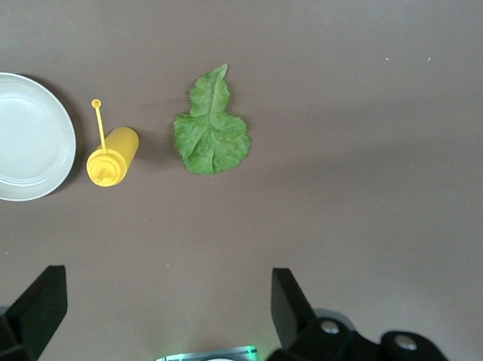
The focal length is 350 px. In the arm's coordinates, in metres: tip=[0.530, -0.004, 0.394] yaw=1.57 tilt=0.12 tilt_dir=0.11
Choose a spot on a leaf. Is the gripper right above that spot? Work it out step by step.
Leaf: pixel (212, 138)
Where the gripper would land: (182, 131)
Gap right in the picture ≈ 0.046 m
Gap up in the picture ≈ -0.013 m
Picture right, in the arm's axes = (cos(yaw), sin(yaw)) = (cos(1.57), sin(1.57)) = (0.001, 1.000)
Picture up, in the arm's axes = (-sin(yaw), cos(yaw)) = (-1.000, 0.001)
Move = gap right × picture right + gap up × picture up = 0.046 × (0.001, 1.000) + (-0.013) × (-1.000, 0.001) = (0.013, 0.046) m
Target = tip + move = (0.530, -0.004) + (0.013, 0.046) = (0.543, 0.042) m
Distance to move = √(0.013² + 0.046²) = 0.048 m
Lined up (within 0.02 m)? 0.048 ≥ 0.02, so no
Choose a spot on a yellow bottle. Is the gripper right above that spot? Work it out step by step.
Yellow bottle: pixel (109, 161)
Where the gripper would land: (182, 131)
Gap right in the picture ≈ -0.082 m
Gap up in the picture ≈ -0.010 m
Picture right, in the arm's axes = (cos(yaw), sin(yaw)) = (cos(1.57), sin(1.57)) = (0.001, 1.000)
Picture up, in the arm's axes = (-sin(yaw), cos(yaw)) = (-1.000, 0.001)
Move = gap right × picture right + gap up × picture up = -0.082 × (0.001, 1.000) + (-0.010) × (-1.000, 0.001) = (0.010, -0.082) m
Target = tip + move = (0.530, -0.004) + (0.010, -0.082) = (0.540, -0.086) m
Distance to move = √(0.010² + (-0.082)²) = 0.083 m
Lined up (within 0.02 m)? 0.083 ≥ 0.02, so no
